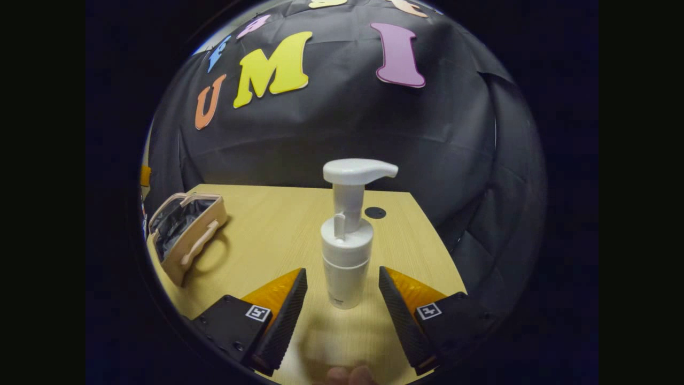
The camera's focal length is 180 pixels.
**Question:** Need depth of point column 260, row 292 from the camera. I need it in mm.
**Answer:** 91 millimeters.

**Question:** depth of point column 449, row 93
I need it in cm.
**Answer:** 38.2 centimeters.

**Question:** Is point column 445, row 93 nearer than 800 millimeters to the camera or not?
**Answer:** Yes.

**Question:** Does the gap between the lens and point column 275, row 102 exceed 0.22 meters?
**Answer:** Yes.

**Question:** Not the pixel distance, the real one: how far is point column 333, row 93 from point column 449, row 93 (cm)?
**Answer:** 39.6 centimeters.

